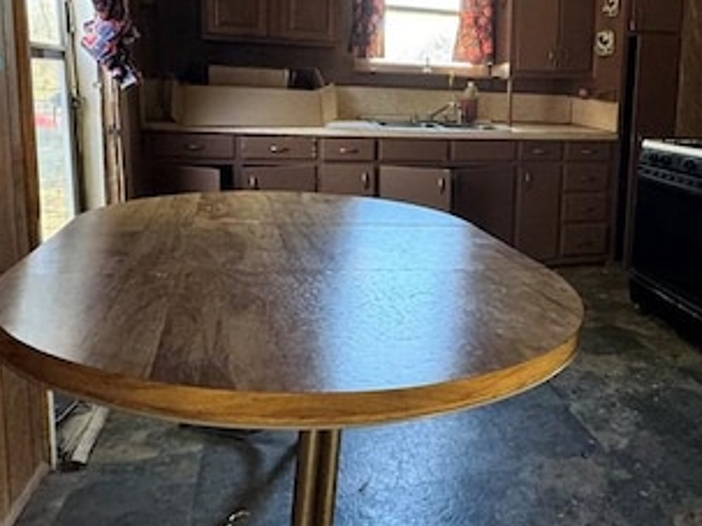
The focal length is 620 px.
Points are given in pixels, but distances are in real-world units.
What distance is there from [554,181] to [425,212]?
88.8 inches

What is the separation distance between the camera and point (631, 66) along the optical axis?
3.64 meters

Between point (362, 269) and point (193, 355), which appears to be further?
point (362, 269)

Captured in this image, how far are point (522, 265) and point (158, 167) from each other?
8.75ft

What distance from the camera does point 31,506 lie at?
6.62 feet

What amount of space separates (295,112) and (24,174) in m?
2.06

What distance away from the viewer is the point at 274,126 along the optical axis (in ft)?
12.1

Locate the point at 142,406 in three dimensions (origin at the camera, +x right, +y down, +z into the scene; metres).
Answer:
(-0.23, 0.15, 0.81)

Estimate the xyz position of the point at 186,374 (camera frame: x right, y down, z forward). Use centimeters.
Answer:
(-18, 12, 82)

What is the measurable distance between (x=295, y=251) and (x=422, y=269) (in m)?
0.30

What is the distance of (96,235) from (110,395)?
785 millimetres

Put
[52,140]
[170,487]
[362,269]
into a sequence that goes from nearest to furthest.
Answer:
[362,269], [170,487], [52,140]

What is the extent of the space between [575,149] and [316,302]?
3.12 metres

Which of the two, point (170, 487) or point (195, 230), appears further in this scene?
point (170, 487)

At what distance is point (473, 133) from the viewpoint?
3611 mm

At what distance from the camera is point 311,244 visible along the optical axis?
4.75 ft

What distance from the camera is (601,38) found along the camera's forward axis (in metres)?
3.76

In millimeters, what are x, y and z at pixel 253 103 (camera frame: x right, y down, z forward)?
(-537, -950, 3692)

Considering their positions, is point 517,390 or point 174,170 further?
point 174,170

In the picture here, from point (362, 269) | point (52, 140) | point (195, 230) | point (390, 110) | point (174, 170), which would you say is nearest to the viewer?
point (362, 269)

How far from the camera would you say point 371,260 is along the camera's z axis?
131 centimetres

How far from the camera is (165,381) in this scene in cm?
80

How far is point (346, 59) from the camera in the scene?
156 inches
